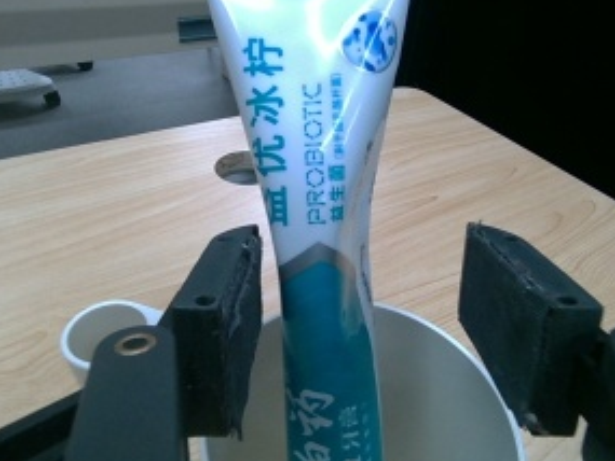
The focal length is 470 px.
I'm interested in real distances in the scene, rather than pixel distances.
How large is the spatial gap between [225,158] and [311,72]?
31.4 centimetres

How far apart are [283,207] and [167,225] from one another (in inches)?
9.67

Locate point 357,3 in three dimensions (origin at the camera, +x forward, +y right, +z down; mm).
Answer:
(78, 8, -38)

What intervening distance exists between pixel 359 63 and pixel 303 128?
0.047ft

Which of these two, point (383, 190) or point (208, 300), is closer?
point (208, 300)

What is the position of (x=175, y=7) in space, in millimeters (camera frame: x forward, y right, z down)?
(1278, -358, -607)

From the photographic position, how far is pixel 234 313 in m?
0.08

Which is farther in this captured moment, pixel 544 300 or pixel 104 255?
pixel 104 255

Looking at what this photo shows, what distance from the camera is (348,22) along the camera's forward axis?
0.08 metres

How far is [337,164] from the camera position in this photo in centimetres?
8.0

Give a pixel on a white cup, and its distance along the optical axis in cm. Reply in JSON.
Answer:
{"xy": [439, 406], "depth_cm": 14.0}

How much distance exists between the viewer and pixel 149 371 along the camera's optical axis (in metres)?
0.06

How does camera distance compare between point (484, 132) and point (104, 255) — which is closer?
point (104, 255)

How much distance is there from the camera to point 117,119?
165.8 cm

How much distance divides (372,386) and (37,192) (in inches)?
12.36

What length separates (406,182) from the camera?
37.4 centimetres

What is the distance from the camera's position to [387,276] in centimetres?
28.7

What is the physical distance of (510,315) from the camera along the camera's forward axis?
0.264ft

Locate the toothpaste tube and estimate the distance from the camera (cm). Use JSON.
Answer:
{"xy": [320, 192], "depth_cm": 8.0}
